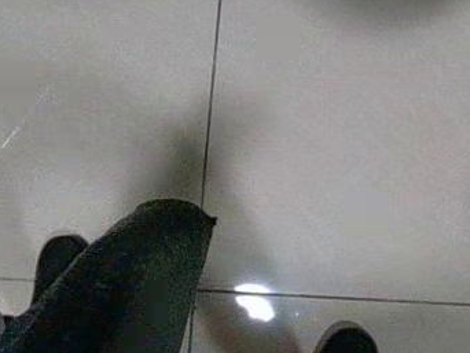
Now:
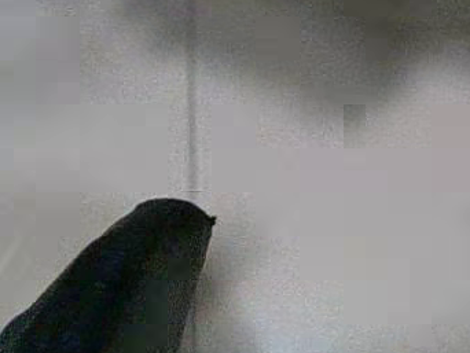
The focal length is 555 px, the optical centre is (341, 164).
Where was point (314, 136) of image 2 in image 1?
[341, 47]
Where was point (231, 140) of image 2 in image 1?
[256, 39]
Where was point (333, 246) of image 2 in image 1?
[347, 161]
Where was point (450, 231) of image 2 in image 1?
[468, 162]
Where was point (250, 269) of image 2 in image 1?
[260, 173]
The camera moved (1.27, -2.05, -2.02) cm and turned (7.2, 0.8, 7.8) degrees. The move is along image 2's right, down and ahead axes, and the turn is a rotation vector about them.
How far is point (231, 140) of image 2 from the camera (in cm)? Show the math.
In image 1: (256, 39)
Lens distortion: small
With the camera's turn undone = (256, 39) rotated by (-7.2, -0.8, -7.8) degrees = (238, 123)
Shift in y = 123 - 140 = -17 px
Pixels from centre = 123 - 164 = -41 px
Depth = (focal length * move down - pixels from centre * move ahead) / shift = (555 * (-2.05) - (-41) * (-2.02)) / (-17) = (-1137.75 - 82.82) / (-17) = -1220.57 / (-17) = 71.8 cm
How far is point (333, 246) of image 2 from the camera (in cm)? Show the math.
In image 1: (347, 161)
Lens distortion: small
With the camera's turn undone = (347, 161) rotated by (-7.2, -0.8, -7.8) degrees = (344, 231)
Shift in y = 231 - 246 = -15 px
Pixels from centre = 231 - 164 = 67 px
Depth = (focal length * move down - pixels from centre * move ahead) / shift = (555 * (-2.05) - 67 * (-2.02)) / (-15) = (-1137.75 - (-135.34)) / (-15) = -1002.41 / (-15) = 66.8 cm
